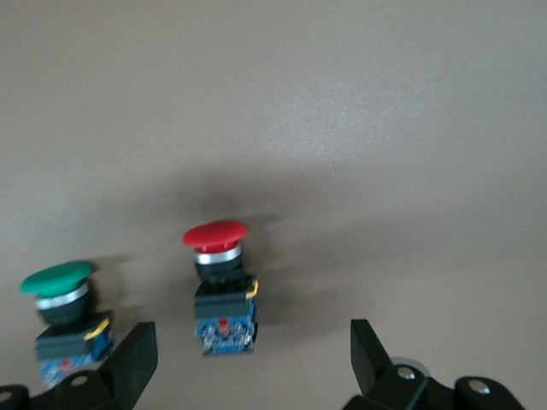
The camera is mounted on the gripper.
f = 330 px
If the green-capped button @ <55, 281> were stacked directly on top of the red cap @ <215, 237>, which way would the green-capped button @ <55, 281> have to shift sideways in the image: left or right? right
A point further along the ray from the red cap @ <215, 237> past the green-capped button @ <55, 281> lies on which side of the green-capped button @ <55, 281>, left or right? left
